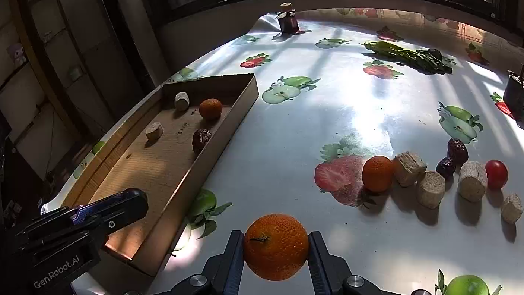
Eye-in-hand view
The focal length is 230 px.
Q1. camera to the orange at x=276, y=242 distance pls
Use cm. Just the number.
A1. 10.8

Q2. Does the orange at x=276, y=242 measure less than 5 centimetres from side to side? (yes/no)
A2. yes

